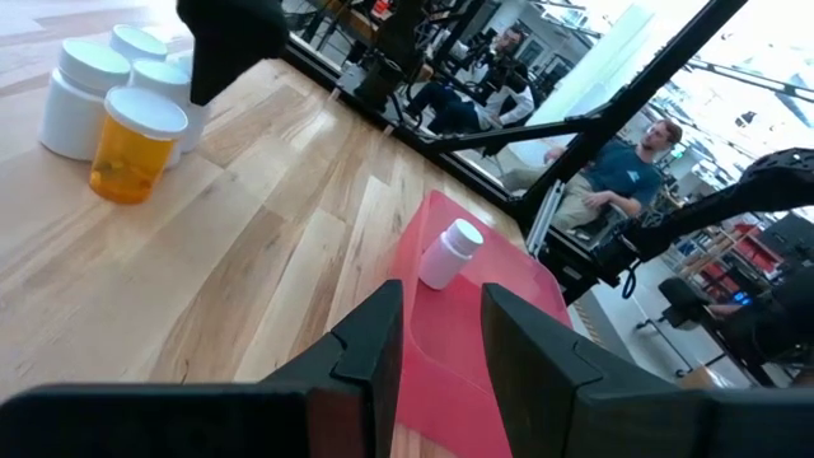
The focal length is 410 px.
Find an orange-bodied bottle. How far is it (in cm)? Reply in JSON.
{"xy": [145, 120], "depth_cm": 25.0}
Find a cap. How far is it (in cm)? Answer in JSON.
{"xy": [134, 42], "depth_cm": 29.9}
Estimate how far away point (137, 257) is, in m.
0.259
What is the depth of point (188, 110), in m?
0.310
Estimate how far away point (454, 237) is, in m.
0.415
